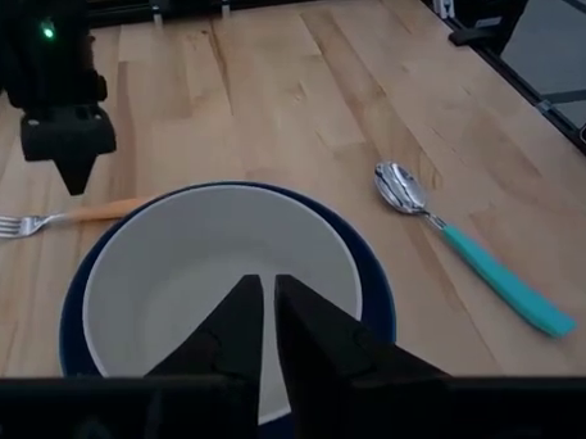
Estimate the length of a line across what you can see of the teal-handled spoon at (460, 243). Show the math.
True size ~ 18.5 cm
Endpoints: (376, 168), (563, 334)
Size in the image = sqrt((563 - 376)**2 + (334 - 168)**2) = 250 px
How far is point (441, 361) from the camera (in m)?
0.27
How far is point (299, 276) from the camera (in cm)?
29.6
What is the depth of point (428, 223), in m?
0.34
